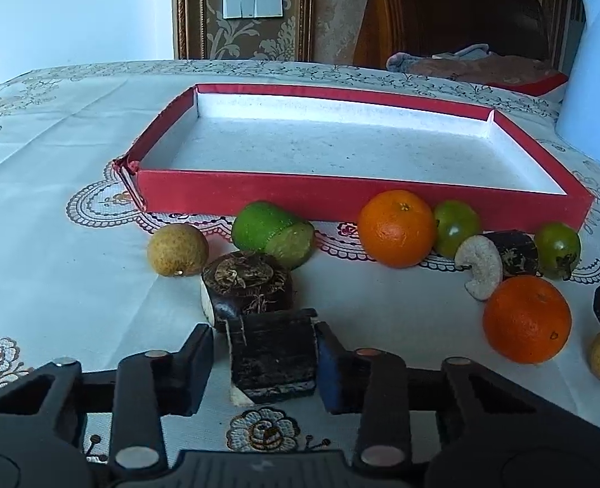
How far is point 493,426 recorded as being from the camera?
0.214ft

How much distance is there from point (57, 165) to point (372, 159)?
0.859 ft

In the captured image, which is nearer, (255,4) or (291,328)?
(291,328)

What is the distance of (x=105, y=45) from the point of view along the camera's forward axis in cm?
78.5

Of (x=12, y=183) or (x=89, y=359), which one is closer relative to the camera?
(x=89, y=359)

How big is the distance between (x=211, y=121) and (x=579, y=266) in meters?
0.337

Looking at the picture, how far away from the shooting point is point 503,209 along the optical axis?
247 millimetres

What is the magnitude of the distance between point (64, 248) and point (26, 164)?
0.150 meters

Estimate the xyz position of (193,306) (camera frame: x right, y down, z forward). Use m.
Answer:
(-0.049, 0.029, 0.188)

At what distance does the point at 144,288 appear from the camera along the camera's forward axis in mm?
194

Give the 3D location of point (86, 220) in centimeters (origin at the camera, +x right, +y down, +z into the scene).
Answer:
(-13.4, -1.5, 24.0)

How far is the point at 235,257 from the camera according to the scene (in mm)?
189

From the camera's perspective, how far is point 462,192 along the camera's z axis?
23.8cm

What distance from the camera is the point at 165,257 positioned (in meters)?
0.192

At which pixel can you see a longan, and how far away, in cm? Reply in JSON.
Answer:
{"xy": [177, 249], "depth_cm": 19.3}

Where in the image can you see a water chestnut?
(249,290)

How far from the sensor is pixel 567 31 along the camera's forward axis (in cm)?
268.4

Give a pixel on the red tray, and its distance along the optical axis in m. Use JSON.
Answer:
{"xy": [354, 197], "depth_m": 0.238}

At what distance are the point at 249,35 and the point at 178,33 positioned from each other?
200 millimetres

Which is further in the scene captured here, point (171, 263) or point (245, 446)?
point (171, 263)
